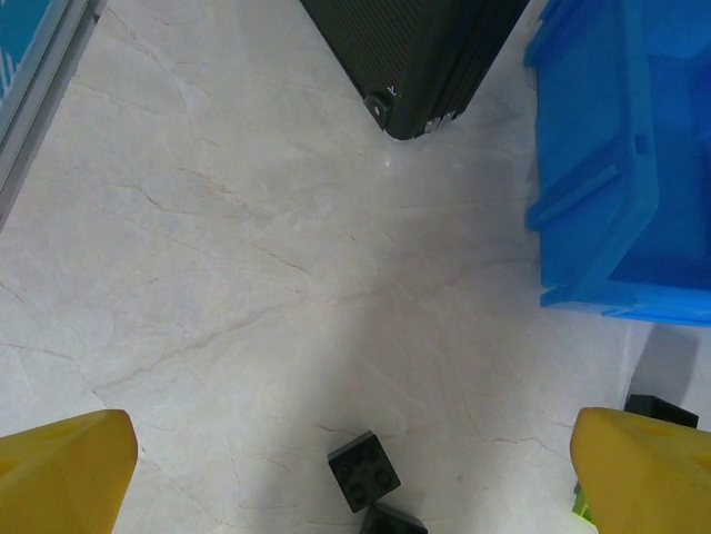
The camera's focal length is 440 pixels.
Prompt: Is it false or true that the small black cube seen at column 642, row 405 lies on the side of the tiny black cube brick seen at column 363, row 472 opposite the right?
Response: False.

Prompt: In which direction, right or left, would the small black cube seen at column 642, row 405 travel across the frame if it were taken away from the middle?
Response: Right.

